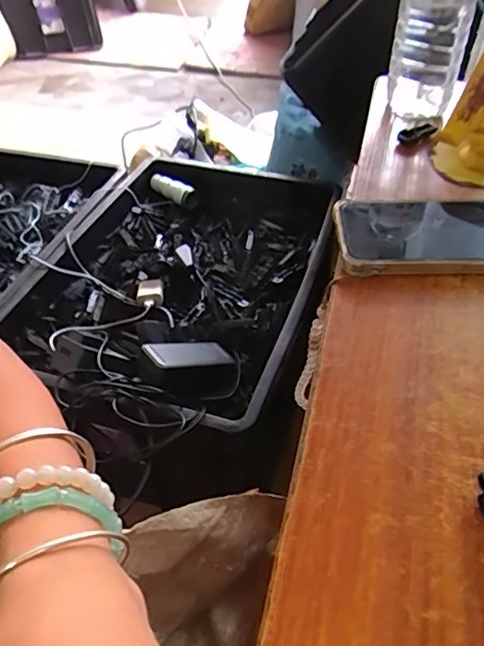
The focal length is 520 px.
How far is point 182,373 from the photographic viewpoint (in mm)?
661

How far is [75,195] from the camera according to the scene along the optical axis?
106.4 cm

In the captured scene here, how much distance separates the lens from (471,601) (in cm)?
20.9

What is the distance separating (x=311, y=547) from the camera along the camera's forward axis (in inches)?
8.96

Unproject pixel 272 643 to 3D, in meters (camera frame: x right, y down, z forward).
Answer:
(0.012, 0.126, 0.201)

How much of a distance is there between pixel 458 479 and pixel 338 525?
66 millimetres

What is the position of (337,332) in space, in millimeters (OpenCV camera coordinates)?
(59, 6, 320)

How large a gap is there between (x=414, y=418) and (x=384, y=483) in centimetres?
4.4

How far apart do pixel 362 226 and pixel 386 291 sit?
31.9 cm

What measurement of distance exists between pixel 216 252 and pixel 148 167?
0.872 ft

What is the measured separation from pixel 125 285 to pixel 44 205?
0.298 meters

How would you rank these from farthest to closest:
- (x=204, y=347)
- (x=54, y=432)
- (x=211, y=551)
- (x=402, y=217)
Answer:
(x=204, y=347)
(x=402, y=217)
(x=211, y=551)
(x=54, y=432)

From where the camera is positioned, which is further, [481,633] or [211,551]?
[211,551]

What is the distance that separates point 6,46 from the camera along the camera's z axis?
7.943ft

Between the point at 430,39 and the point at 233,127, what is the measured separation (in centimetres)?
97.4

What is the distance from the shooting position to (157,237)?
0.980 m

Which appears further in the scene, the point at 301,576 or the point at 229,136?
the point at 229,136

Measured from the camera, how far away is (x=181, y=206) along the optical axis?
1054 millimetres

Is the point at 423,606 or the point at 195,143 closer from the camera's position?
the point at 423,606

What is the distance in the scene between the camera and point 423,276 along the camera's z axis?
1.171ft

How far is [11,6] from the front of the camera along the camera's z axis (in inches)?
92.13

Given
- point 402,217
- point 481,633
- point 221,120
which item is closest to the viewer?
point 481,633

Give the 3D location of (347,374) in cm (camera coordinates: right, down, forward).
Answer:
(6.1, 3.0, 29.8)
